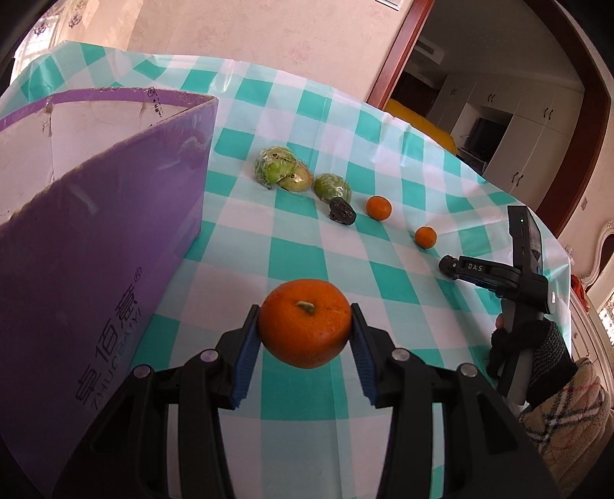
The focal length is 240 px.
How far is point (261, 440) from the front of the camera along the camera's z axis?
0.10m

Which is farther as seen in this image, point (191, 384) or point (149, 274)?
point (149, 274)

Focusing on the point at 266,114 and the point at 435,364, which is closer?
the point at 435,364

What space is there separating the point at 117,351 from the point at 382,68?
91.2cm

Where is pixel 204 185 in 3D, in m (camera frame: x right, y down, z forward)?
(-0.082, -0.054, 0.173)

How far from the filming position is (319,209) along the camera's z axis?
32.1 centimetres

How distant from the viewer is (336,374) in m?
0.15

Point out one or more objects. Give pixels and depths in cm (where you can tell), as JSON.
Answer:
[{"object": "purple box", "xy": [96, 238]}, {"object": "counter", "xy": [384, 276], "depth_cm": 25.6}]

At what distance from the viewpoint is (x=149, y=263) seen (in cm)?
10.4

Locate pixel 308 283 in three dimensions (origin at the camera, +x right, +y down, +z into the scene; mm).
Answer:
(1, 14, 110)

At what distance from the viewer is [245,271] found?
0.629ft

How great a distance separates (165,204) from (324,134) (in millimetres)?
347

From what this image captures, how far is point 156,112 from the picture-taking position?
0.15 m

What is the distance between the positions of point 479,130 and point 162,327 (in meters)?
3.61

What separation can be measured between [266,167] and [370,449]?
12.32 inches

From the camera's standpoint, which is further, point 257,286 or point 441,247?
point 441,247

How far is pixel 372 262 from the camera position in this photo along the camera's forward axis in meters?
0.27

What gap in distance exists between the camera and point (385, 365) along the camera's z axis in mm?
71
